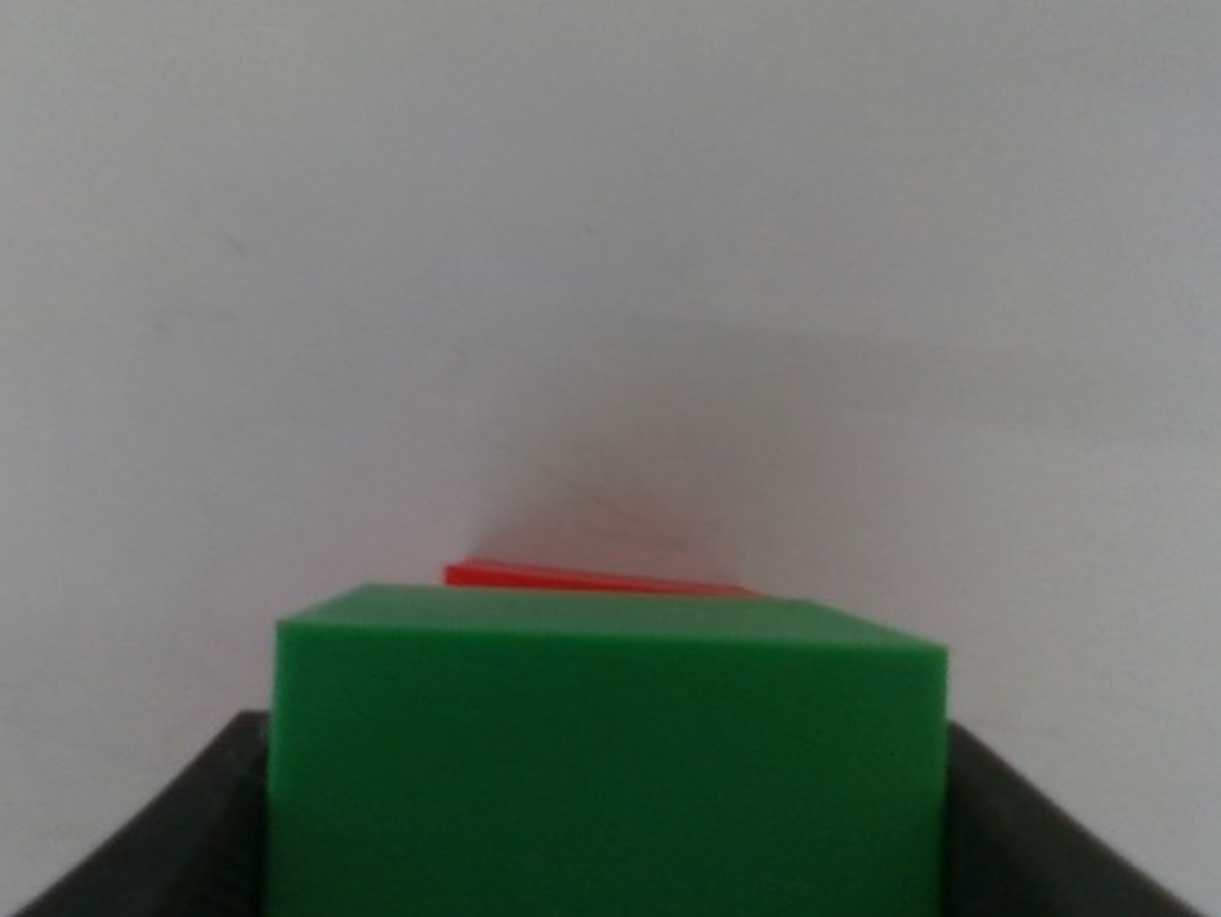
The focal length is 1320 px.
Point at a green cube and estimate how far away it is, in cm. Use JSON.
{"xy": [611, 784], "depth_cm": 10.7}
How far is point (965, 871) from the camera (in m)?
0.10
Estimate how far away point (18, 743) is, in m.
0.23
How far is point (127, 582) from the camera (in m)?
0.23
